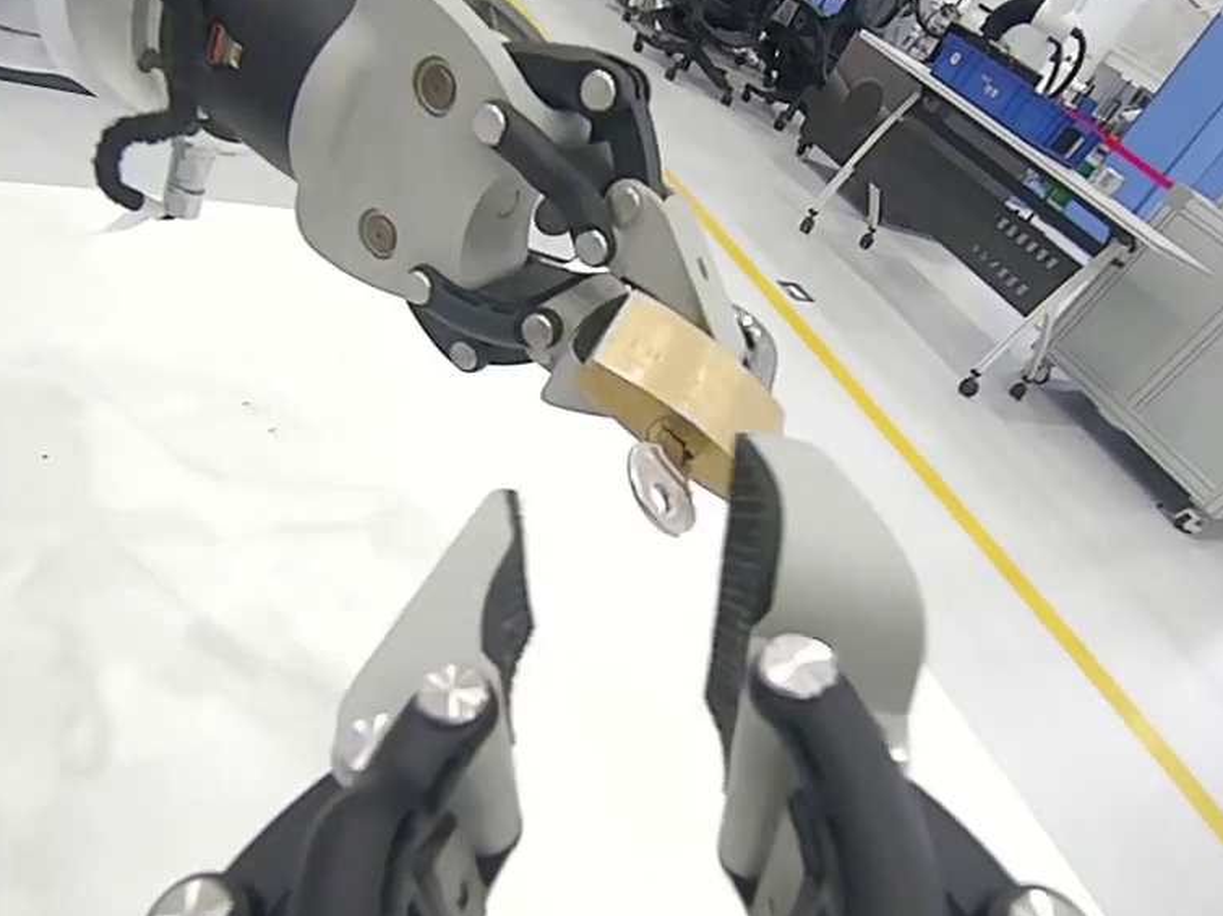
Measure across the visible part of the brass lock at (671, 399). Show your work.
Real size ≈ 2.7 cm
Edges: (639, 441), (717, 343)
Apparent size = √((717 - 639)² + (441 - 343)²) = 125 px
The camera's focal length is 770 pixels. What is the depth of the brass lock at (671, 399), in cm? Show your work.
Distance from the camera = focal length × real size / apparent size = 770 × 2.7 / 125 = 16.6 cm
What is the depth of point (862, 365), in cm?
255.3
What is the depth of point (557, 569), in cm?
41.6
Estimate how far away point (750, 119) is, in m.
4.266
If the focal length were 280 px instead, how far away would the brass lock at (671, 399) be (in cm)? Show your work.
Distance from the camera = focal length × real size / apparent size = 280 × 2.7 / 125 = 6.0 cm
